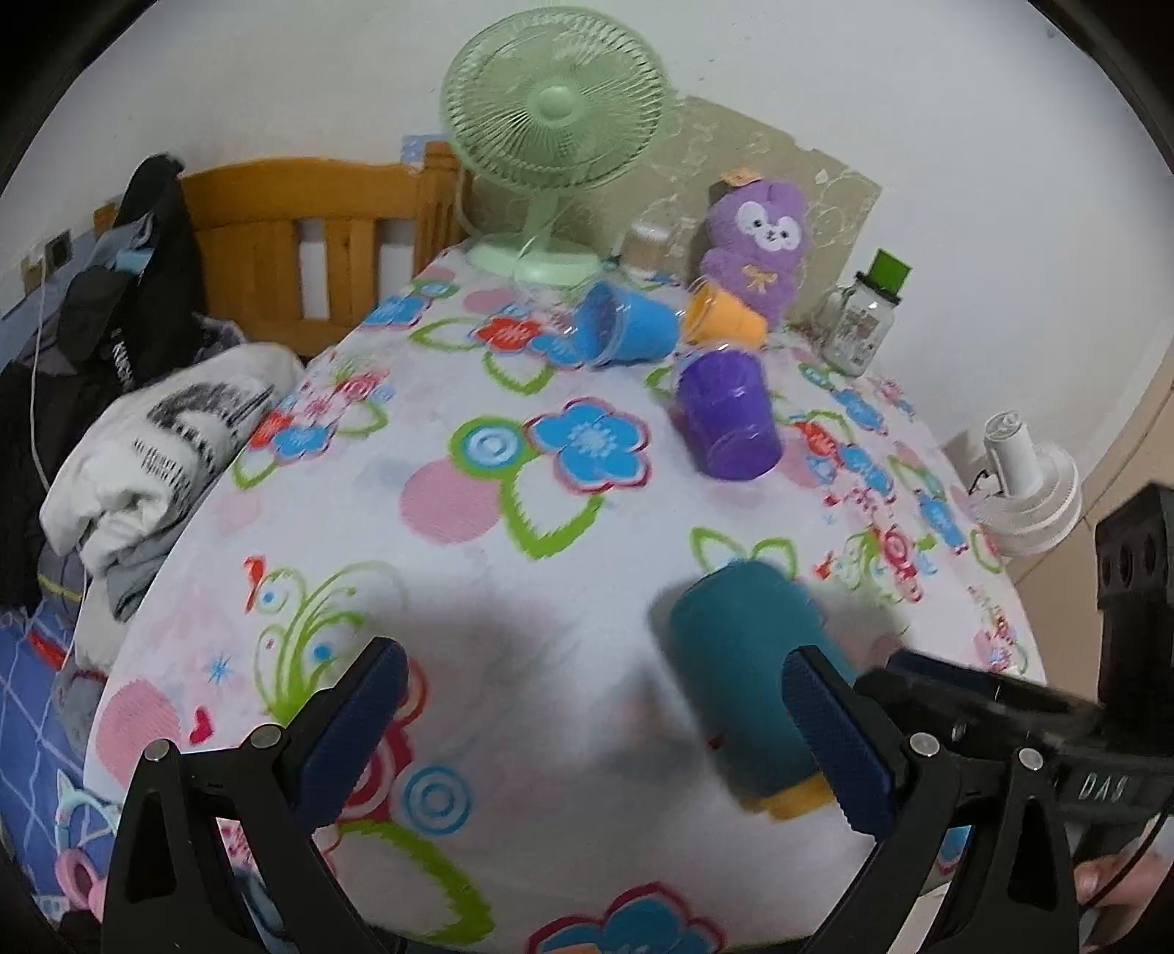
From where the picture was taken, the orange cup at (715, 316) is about 40 centimeters away.
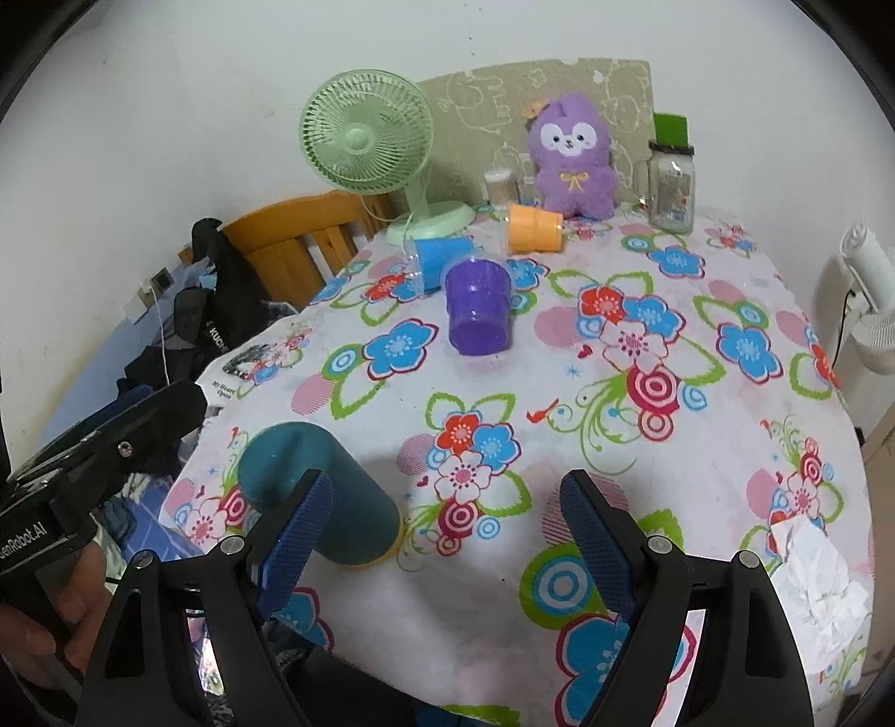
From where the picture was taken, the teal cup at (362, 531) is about 19 centimeters away.
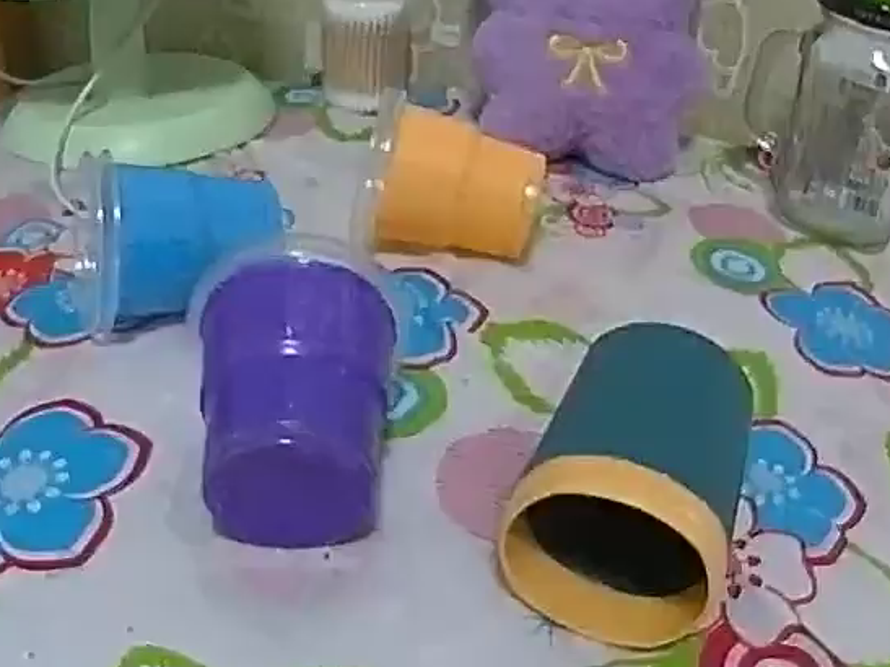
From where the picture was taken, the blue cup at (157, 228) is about 39 centimeters away.
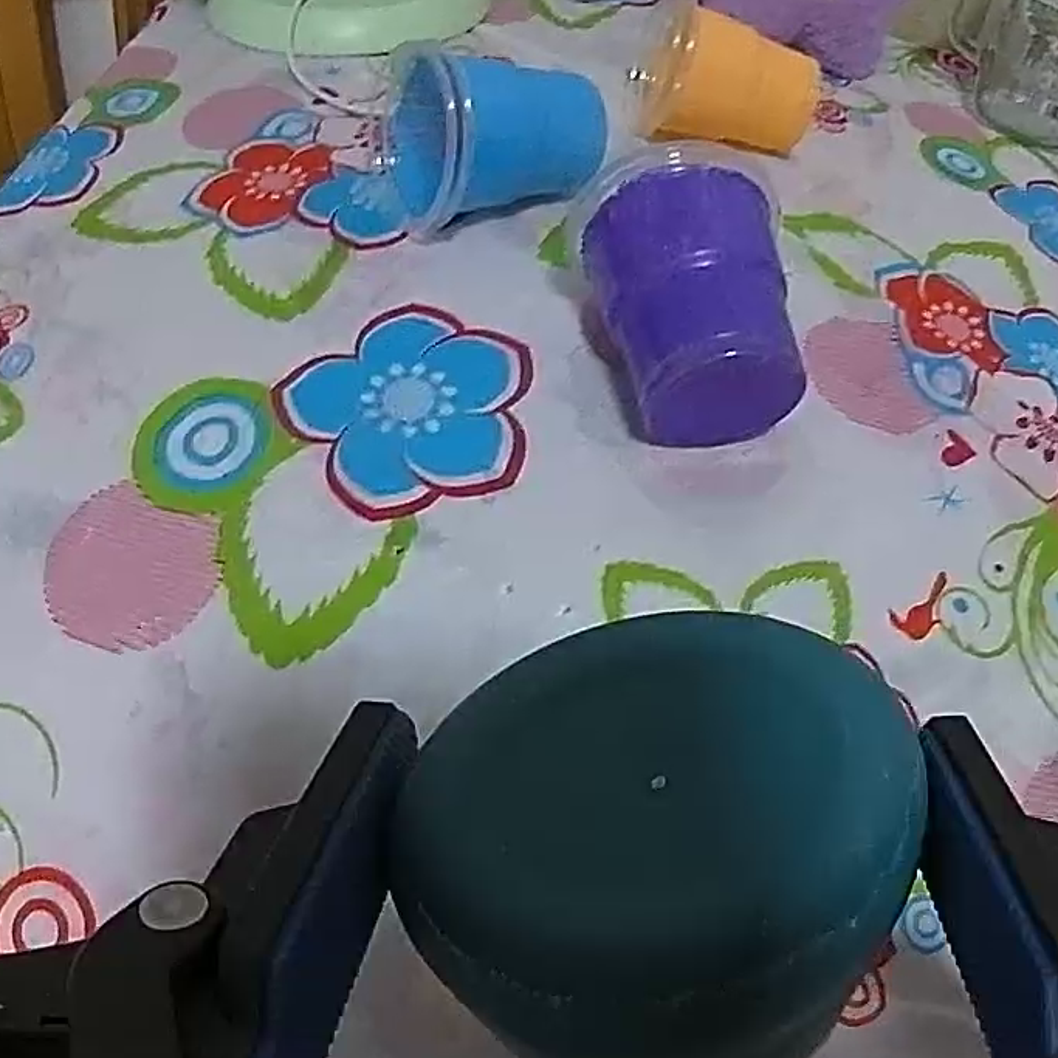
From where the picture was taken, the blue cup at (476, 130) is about 33 centimeters away.
